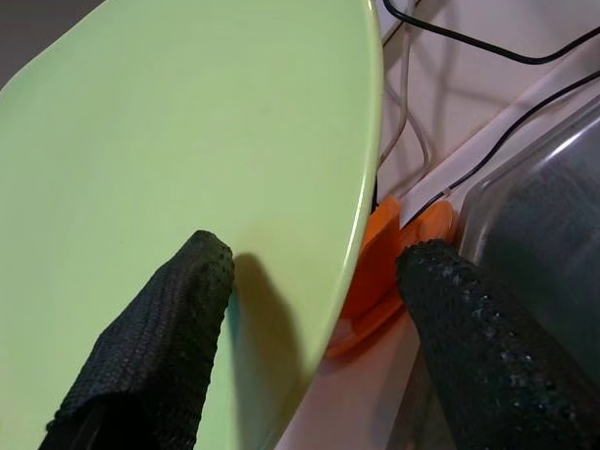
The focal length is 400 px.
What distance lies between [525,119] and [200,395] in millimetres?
503

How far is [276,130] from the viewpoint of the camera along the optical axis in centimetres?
11.8

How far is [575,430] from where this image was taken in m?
0.053

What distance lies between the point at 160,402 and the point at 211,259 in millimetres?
35

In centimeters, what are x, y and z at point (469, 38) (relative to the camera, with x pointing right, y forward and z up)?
(16.5, 37.8, 18.2)

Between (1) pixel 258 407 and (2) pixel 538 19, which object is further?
(2) pixel 538 19

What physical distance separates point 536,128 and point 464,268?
0.444 metres

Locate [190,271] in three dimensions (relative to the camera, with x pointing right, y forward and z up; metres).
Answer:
(-0.023, 0.080, -0.009)

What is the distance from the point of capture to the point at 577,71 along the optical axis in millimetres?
412

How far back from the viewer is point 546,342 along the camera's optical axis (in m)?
0.064

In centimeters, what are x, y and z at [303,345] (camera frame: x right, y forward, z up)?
(0.1, 8.8, -2.7)

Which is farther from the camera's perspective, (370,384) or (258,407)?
(370,384)

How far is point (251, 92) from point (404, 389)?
22.8 centimetres

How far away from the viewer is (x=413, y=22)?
1.251 ft

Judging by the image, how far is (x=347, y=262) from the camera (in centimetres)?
9.0

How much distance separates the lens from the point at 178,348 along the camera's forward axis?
0.217 ft

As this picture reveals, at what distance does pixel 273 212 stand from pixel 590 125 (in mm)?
375

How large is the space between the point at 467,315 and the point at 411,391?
0.688 feet

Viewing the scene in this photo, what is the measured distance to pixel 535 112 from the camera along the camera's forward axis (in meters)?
0.447

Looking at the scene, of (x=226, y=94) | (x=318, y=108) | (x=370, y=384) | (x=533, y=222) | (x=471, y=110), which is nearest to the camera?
(x=318, y=108)

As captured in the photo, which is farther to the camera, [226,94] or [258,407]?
[226,94]

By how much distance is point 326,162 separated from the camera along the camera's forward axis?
0.102 meters

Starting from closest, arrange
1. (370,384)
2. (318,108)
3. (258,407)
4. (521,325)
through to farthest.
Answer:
1. (521,325)
2. (258,407)
3. (318,108)
4. (370,384)
